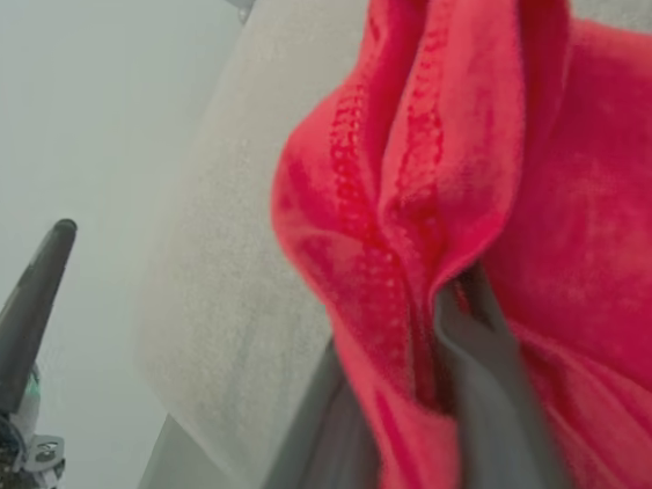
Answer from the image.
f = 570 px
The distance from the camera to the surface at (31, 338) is 27.8 centimeters.
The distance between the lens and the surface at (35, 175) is 84.1 centimeters.
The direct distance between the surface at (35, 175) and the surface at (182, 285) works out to 49.2 centimeters.
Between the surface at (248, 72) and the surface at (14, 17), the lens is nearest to the surface at (248, 72).
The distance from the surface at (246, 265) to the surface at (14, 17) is 67.5 centimeters.
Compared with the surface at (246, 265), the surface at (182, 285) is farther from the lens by 7.8 centimeters.
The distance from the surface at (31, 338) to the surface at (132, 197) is 64.3 centimeters.
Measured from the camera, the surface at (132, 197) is 89.2 centimeters away.
